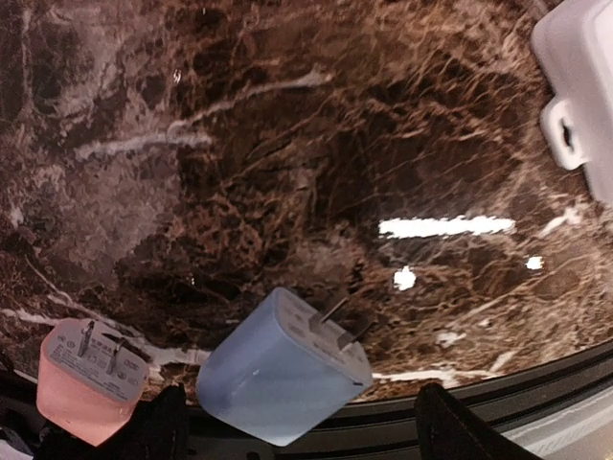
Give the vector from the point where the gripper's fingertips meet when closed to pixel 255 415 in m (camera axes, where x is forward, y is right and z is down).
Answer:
(0.001, -0.016, 0.005)

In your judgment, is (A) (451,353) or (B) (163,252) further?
(A) (451,353)

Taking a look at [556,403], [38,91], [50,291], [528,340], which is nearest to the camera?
[38,91]

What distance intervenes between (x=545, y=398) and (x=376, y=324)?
5.80 inches

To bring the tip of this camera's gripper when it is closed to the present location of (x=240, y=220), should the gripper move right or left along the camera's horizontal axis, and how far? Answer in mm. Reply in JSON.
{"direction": "left", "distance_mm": 20}

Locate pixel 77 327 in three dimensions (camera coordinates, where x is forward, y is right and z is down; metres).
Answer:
(0.105, -0.087, 0.037)

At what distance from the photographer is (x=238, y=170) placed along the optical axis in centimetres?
9.3

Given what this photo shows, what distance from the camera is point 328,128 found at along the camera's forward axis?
90 millimetres

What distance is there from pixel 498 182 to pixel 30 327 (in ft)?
0.657

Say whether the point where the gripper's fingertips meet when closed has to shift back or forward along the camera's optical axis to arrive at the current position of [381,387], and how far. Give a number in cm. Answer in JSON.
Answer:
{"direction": "forward", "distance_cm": 3.5}

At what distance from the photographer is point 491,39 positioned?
0.081 meters

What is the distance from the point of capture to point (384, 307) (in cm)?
11.2

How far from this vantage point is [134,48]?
0.256 feet

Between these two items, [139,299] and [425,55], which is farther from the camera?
[139,299]

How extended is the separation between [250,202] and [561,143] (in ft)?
0.361

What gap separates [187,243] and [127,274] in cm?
2.7

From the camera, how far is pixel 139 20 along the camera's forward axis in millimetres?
75

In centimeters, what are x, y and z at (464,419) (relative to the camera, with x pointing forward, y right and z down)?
(6.6, 4.2, 4.7)

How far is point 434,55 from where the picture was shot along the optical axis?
0.273ft

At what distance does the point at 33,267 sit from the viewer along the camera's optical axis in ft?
0.330

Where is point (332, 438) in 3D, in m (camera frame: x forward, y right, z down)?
(0.137, 0.017, 0.100)

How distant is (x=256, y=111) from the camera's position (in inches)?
3.45

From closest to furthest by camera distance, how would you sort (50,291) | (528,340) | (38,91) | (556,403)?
(38,91) → (50,291) → (528,340) → (556,403)

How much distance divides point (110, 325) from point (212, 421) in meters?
0.064

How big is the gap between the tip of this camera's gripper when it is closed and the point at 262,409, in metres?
0.014
